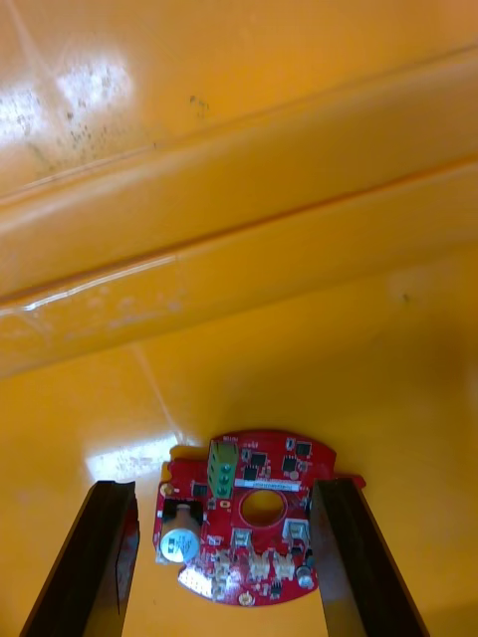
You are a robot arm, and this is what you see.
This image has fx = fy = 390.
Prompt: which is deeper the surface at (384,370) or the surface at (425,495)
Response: surface at (425,495)

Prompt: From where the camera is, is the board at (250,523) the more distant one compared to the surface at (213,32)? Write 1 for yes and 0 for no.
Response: 1

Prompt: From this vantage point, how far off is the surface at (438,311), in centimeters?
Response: 14.6

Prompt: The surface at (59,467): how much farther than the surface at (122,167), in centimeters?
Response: 4.4

